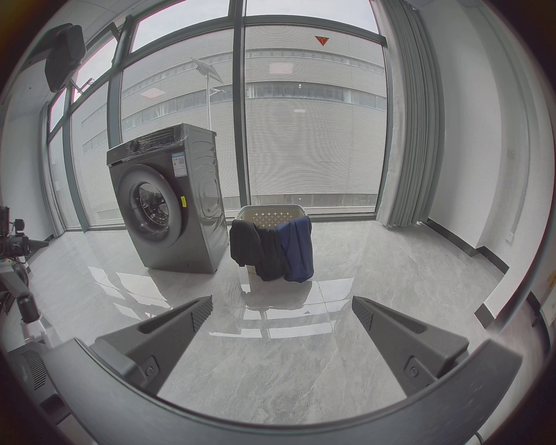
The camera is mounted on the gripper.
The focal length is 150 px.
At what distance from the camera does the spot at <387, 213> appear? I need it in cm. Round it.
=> 128 cm
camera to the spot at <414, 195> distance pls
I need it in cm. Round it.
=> 117 cm
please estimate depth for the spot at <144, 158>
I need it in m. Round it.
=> 0.54 m
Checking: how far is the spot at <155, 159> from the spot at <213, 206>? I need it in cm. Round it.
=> 42 cm
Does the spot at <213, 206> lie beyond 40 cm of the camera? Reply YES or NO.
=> YES
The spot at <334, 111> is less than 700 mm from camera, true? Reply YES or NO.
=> NO
